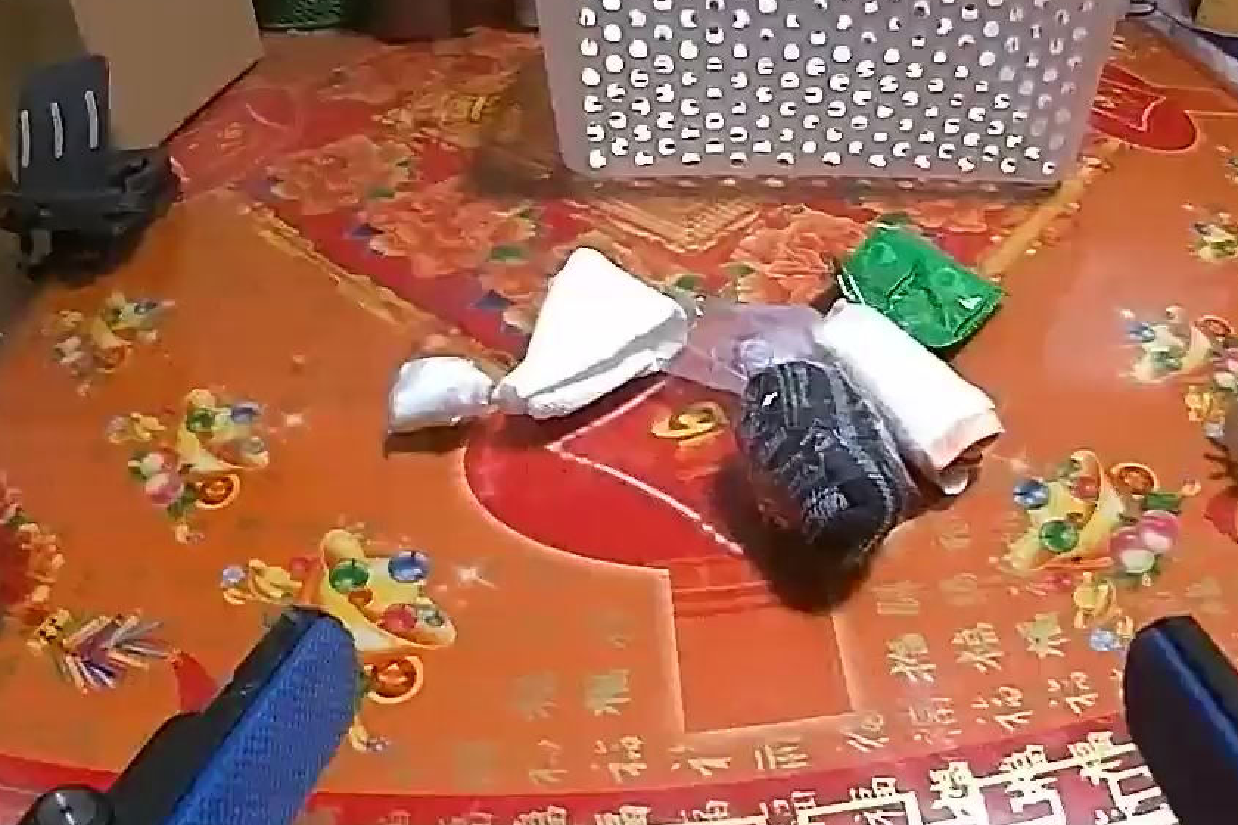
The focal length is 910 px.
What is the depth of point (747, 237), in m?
0.421
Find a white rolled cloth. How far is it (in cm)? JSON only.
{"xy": [914, 385], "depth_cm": 29.5}
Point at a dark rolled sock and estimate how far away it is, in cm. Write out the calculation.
Position in the image: (818, 451)
Endpoints: (754, 493), (886, 427)
Apparent size = √((886 − 754)² + (493 − 427)²) = 148 px
Actual size ≈ 4.3 cm
Distance = focal length × actual size ÷ apparent size = 910 × 4.3 ÷ 148 = 26.4 cm
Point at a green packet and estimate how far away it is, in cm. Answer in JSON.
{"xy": [917, 285], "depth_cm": 37.1}
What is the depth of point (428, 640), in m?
0.247
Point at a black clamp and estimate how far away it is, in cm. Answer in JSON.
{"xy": [81, 186], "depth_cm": 37.9}
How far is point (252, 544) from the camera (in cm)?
27.0
